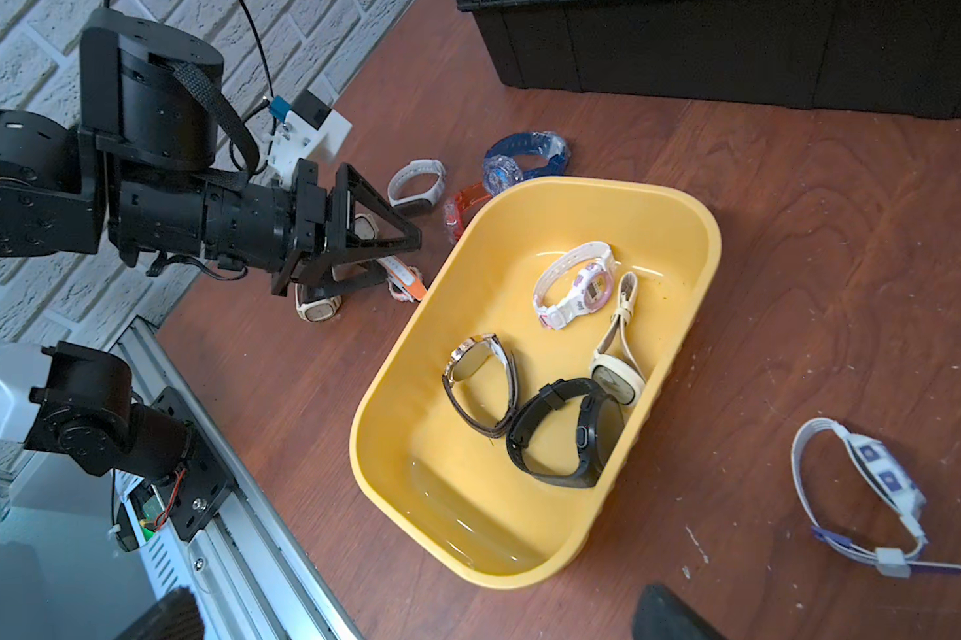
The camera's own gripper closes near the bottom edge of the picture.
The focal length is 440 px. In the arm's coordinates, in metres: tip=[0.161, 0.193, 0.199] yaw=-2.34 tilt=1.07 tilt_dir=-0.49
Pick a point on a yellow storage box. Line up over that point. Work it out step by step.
Yellow storage box: at (504, 525)
Spot straight below the gripper: (580, 635)
Gap right in the picture ≈ -0.037 m
Gap up in the picture ≈ 0.057 m
Picture right, in the arm's axes = (cos(yaw), sin(yaw)) = (cos(-2.34), sin(-2.34)) = (-0.696, -0.718)
Picture up, in the arm's axes = (-sin(yaw), cos(yaw)) = (0.718, -0.696)
Move = gap right × picture right + gap up × picture up = -0.037 × (-0.696, -0.718) + 0.057 × (0.718, -0.696) = (0.067, -0.013) m
Target = tip + move = (0.161, 0.193) + (0.067, -0.013) = (0.228, 0.180) m
Length of the move = √(0.067² + (-0.013)²) = 0.068 m
Lined up before the move (within 0.02 m)? 0.068 ≥ 0.02, so no
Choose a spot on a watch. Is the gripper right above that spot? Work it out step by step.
Watch: at (600, 422)
Spot straight below the gripper: (580, 635)
Gap right in the picture ≈ 0.034 m
Gap up in the picture ≈ 0.097 m
Picture right, in the arm's axes = (cos(yaw), sin(yaw)) = (cos(-2.34), sin(-2.34)) = (-0.696, -0.718)
Picture up, in the arm's axes = (-sin(yaw), cos(yaw)) = (0.718, -0.696)
Move = gap right × picture right + gap up × picture up = 0.034 × (-0.696, -0.718) + 0.097 × (0.718, -0.696) = (0.046, -0.092) m
Target = tip + move = (0.161, 0.193) + (0.046, -0.092) = (0.207, 0.101) m
Length of the move = √(0.046² + (-0.092)²) = 0.103 m
Lined up (within 0.02 m)? 0.103 ≥ 0.02, so no
